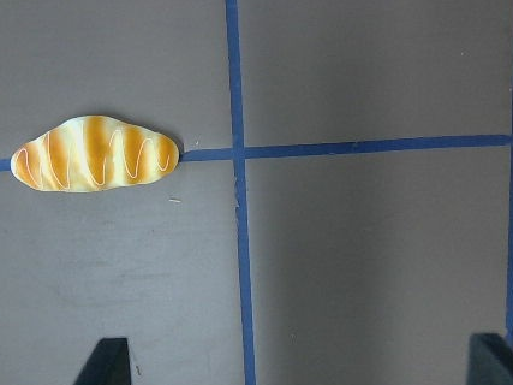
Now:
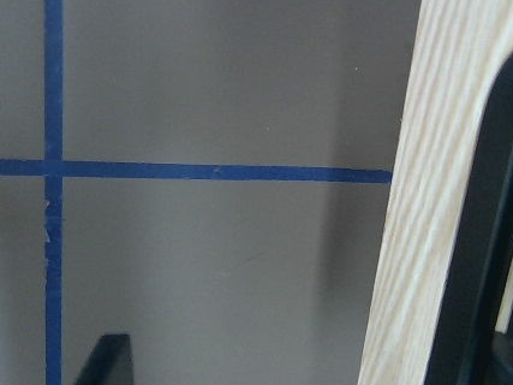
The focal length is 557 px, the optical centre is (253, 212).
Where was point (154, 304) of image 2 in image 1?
[318, 255]
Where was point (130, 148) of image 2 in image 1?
[291, 134]
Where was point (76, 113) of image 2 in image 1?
[252, 113]
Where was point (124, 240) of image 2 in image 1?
[291, 203]
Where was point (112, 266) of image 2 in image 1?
[284, 224]
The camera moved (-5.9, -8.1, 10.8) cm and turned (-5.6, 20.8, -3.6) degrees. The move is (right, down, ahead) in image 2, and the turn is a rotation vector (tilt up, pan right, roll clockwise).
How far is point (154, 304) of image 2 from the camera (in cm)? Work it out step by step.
Match in image 1: (318, 255)
Lens distortion: small
With the camera's turn undone = (318, 255) rotated by (5.6, -20.8, 3.6) degrees = (112, 198)
Parallax in y = 198 - 304 = -106 px
Pixels from centre = 198 - 212 = -14 px
Depth = (focal length × move down - pixels from centre × move ahead) / parallax = (557 × (-8.1) - (-14) × 10.8) / (-106) = (-4511.7 - (-151.2)) / (-106) = -4360.5 / (-106) = 41.1 cm
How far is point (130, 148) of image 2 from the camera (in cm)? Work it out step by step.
Match in image 1: (291, 134)
Lens distortion: small
With the camera's turn undone = (291, 134) rotated by (5.6, -20.8, 3.6) degrees = (90, 69)
Parallax in y = 69 - 148 = -79 px
Pixels from centre = 69 - 212 = -143 px
Depth = (focal length × move down - pixels from centre × move ahead) / parallax = (557 × (-8.1) - (-143) × 10.8) / (-79) = (-4511.7 - (-1544.4)) / (-79) = -2967.3 / (-79) = 37.6 cm
